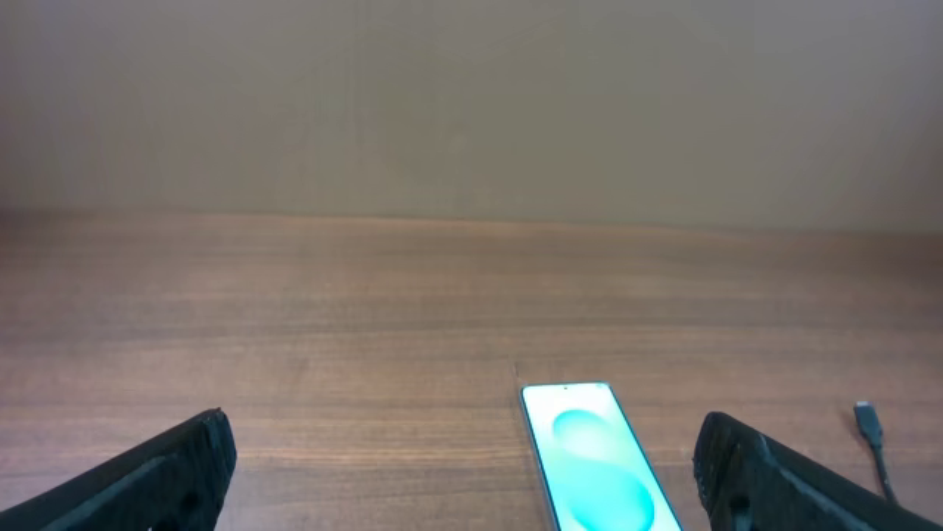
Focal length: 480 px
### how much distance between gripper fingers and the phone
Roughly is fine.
approx. 23cm

